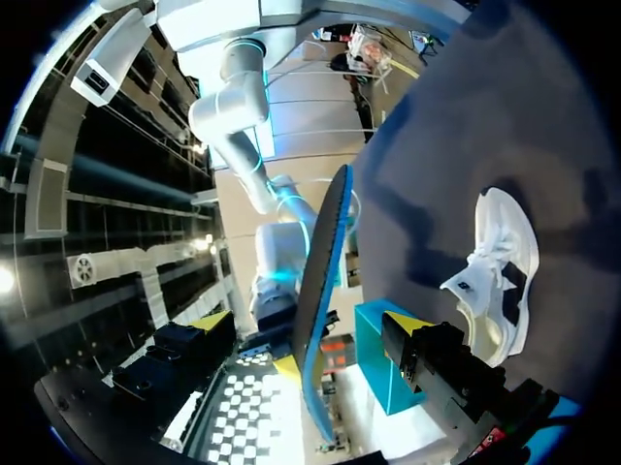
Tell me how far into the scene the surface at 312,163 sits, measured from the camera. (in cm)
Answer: 220 centimetres
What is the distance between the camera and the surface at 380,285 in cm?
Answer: 83 centimetres
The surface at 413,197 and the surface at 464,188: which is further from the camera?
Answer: the surface at 413,197
